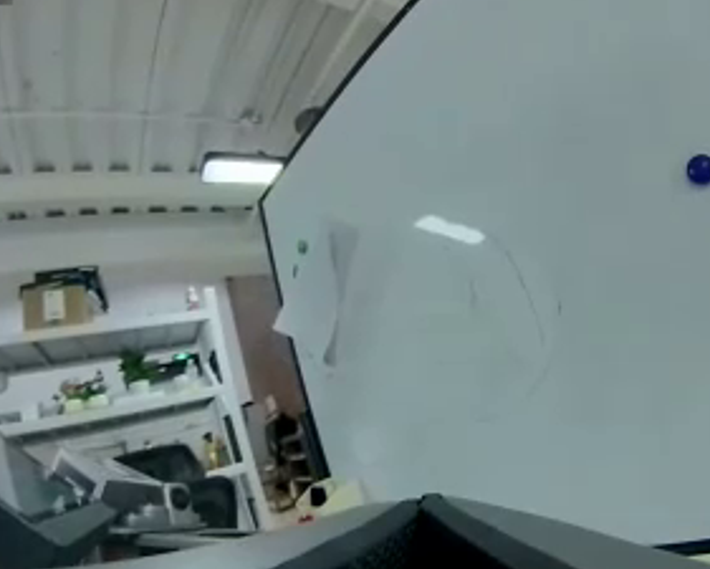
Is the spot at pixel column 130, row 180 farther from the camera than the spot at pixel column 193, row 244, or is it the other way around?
spot at pixel column 193, row 244

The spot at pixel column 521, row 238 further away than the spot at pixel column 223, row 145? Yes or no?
No

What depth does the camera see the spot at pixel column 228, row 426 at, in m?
2.28

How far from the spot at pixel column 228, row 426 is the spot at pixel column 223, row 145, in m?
1.88

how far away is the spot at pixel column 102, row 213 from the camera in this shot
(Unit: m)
2.87

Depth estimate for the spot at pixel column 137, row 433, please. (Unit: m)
2.20

